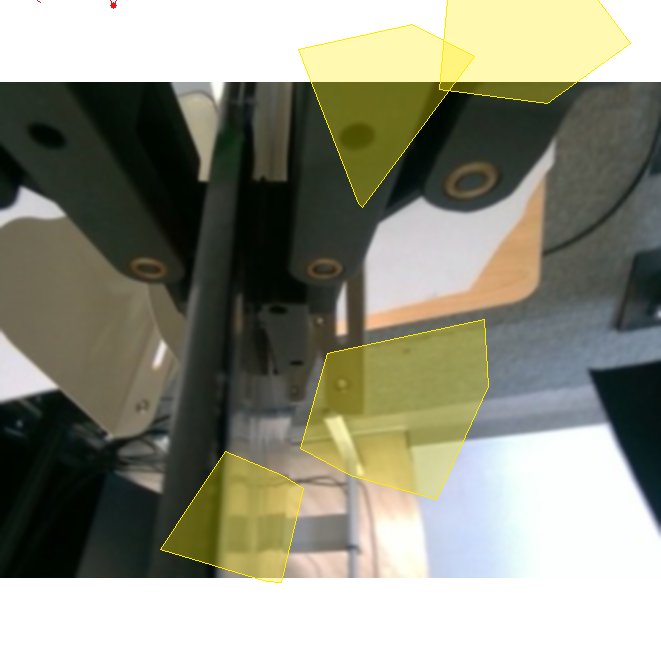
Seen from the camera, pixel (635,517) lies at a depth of 1.4 m.
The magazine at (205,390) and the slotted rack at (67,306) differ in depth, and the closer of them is the magazine.
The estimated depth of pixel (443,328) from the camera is 1.4 m.
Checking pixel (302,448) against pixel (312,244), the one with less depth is pixel (312,244).
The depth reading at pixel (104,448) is 2.0 m.
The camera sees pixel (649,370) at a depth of 1.2 m.
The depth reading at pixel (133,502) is 1.9 m.
